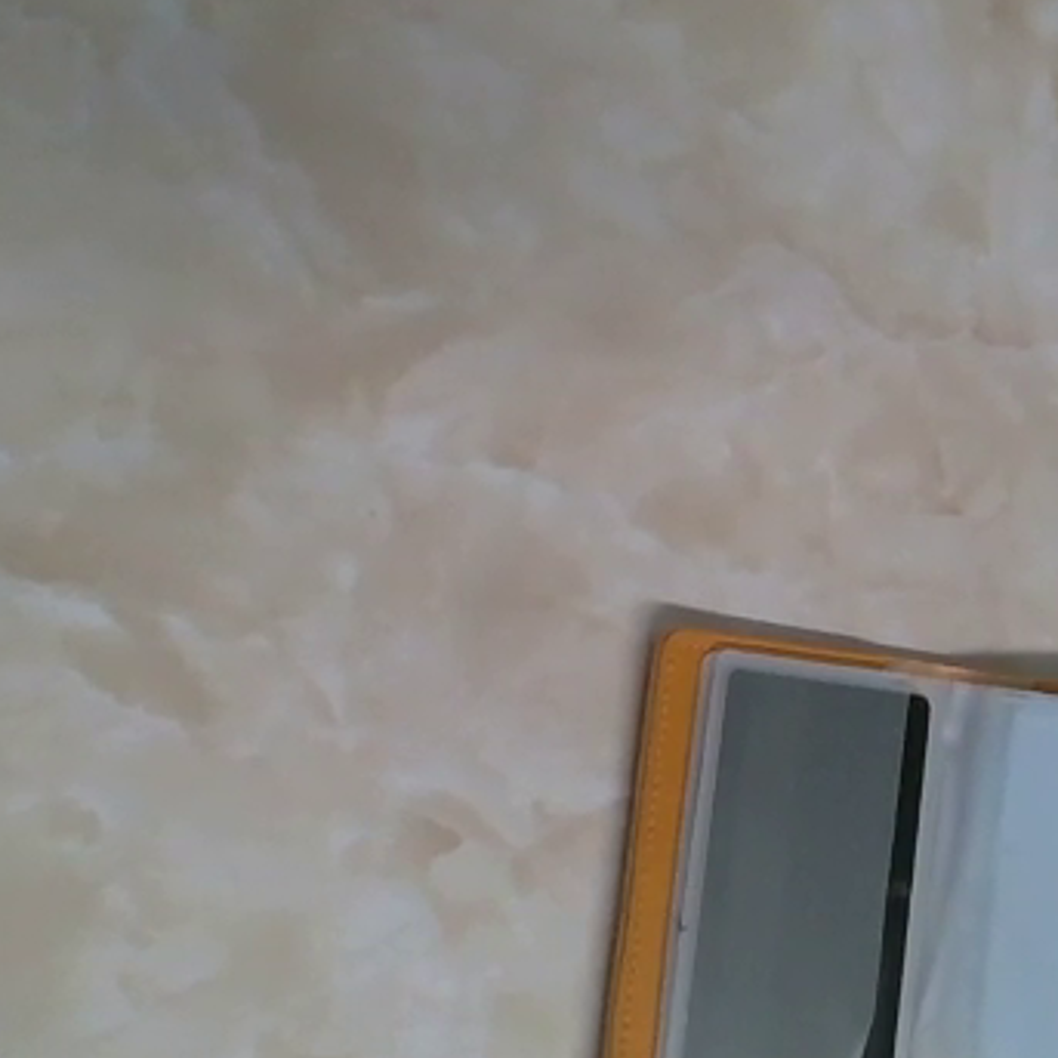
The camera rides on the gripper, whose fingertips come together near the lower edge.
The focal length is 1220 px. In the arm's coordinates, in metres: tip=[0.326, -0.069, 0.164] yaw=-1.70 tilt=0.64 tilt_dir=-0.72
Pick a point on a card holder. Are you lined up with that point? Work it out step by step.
Card holder: at (926, 883)
Spot straight below the gripper: (267, 801)
Error right in the picture ≈ 0.145 m
Error up in the picture ≈ -0.021 m
Picture right, in the arm's axes = (cos(yaw), sin(yaw)) = (cos(-1.70), sin(-1.70)) = (-0.129, -0.992)
Picture up, in the arm's axes = (-sin(yaw), cos(yaw)) = (0.992, -0.129)
Move = error right × picture right + error up × picture up = 0.145 × (-0.129, -0.992) + (-0.021) × (0.992, -0.129) = (-0.040, -0.141) m
New position = tip + move = (0.326, -0.069) + (-0.040, -0.141) = (0.286, -0.210) m
Distance to move = √((-0.040)² + (-0.141)²) = 0.147 m
Lined up (within 0.02 m)? 0.147 ≥ 0.02, so no
